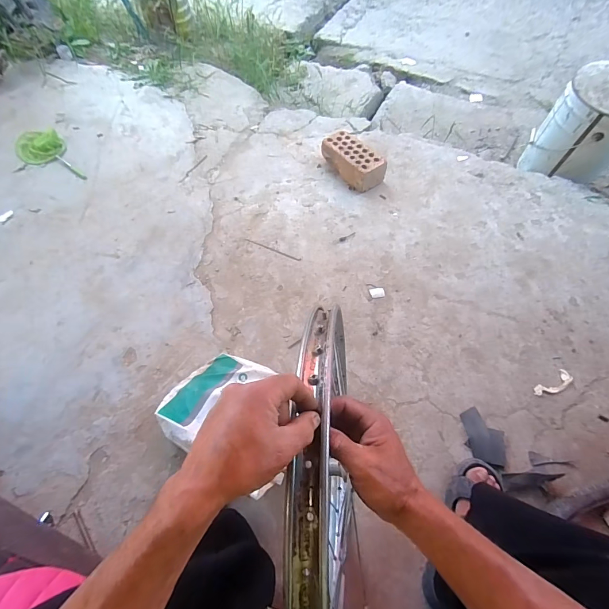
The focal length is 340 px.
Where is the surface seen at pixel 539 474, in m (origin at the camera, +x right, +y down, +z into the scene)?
(0.497, 0.358, 0.715)

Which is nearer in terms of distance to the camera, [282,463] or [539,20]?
[282,463]

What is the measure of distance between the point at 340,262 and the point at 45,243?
93.2 cm

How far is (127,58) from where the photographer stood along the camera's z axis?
5.370 ft

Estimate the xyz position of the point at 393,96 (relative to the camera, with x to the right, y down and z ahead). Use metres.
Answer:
(0.444, -1.031, 1.681)

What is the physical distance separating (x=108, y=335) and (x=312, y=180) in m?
0.82

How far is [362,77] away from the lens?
172.3cm

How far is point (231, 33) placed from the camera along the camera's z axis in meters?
1.74

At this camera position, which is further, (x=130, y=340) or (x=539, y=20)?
(x=539, y=20)

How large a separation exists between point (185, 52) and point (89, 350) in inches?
57.07

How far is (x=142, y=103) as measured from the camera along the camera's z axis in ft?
4.66

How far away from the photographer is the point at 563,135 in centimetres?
113.3

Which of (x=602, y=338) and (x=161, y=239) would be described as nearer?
(x=602, y=338)

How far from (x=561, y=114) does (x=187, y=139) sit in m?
1.31

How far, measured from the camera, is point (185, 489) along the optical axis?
0.817 ft

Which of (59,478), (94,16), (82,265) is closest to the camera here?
(59,478)

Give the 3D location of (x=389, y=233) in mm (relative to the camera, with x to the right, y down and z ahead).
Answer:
(267, -224, 1067)

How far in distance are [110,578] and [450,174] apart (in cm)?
131.7

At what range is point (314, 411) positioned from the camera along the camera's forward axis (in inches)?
13.00

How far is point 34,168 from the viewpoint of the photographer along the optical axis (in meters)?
1.25

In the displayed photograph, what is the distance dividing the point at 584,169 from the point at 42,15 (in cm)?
229.0

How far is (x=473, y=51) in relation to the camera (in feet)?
5.88

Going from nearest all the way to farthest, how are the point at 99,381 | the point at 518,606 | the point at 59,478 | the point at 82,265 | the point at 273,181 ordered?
the point at 518,606 < the point at 59,478 < the point at 99,381 < the point at 82,265 < the point at 273,181
